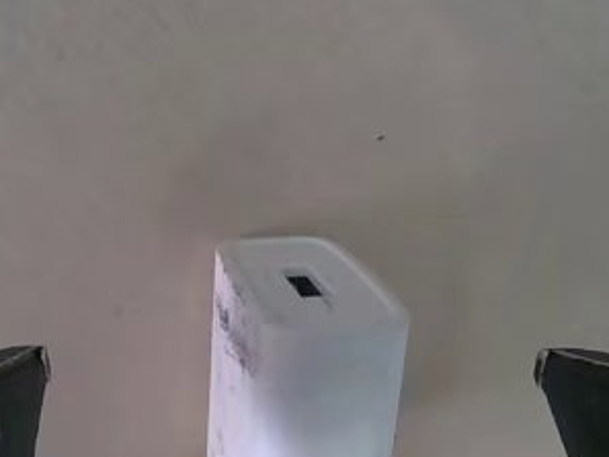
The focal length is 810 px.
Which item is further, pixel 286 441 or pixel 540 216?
pixel 540 216

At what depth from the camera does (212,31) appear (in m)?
0.126

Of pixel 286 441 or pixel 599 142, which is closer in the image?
pixel 286 441

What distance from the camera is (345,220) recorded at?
5.68 inches

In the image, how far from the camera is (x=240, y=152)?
0.134 meters

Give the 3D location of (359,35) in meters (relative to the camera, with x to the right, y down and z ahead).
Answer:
(0.009, -0.031, 0.135)

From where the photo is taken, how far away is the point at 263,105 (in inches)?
5.23

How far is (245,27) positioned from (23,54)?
0.111ft

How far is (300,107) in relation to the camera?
0.135 metres

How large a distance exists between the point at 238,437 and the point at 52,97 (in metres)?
0.060

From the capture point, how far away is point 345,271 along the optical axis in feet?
0.387

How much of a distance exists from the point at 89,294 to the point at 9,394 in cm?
4.6

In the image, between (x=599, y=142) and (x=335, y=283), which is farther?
(x=599, y=142)

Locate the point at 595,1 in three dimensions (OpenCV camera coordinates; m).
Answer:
(0.050, -0.039, 0.147)

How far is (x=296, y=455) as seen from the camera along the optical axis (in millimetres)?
117

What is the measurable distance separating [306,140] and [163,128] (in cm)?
2.5

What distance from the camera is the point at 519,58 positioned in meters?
0.146

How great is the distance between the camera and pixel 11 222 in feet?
0.407

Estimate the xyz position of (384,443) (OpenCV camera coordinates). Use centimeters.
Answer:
(1.2, 3.3, 12.3)

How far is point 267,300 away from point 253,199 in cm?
2.9
